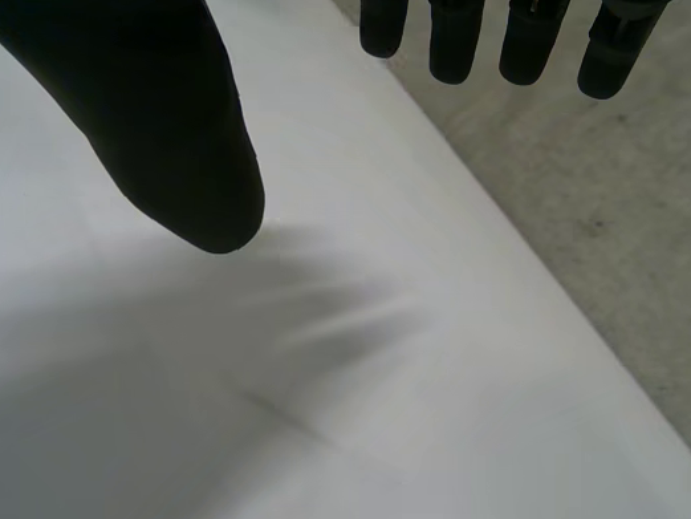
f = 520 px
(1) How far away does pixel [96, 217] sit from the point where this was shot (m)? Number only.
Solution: 0.20
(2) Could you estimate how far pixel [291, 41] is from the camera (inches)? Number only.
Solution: 19
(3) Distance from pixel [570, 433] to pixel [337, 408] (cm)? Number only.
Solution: 22
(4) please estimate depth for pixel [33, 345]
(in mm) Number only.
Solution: 152
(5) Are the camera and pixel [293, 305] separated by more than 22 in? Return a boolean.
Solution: False
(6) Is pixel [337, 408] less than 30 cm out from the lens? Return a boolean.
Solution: True
